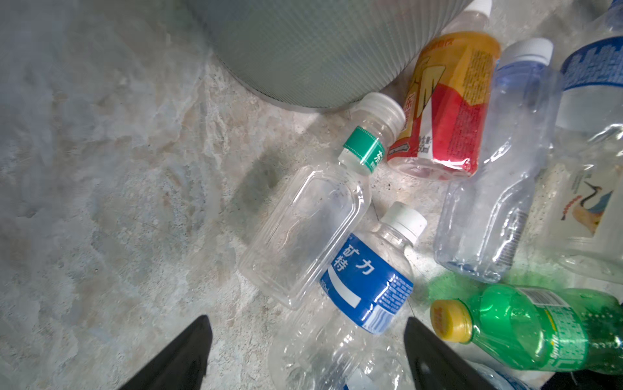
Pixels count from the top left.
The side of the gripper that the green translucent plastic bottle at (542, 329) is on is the right.
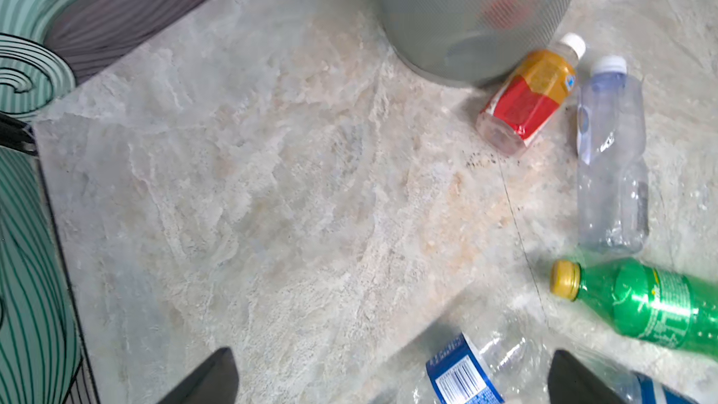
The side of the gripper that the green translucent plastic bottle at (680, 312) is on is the right.
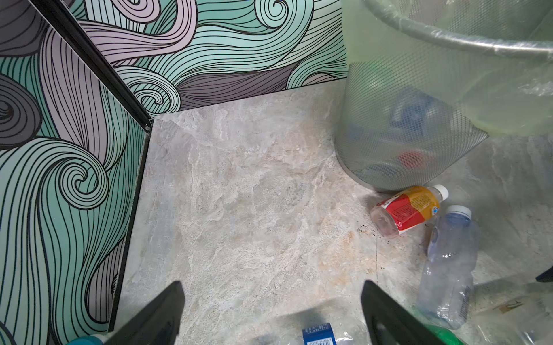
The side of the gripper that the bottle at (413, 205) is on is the right.
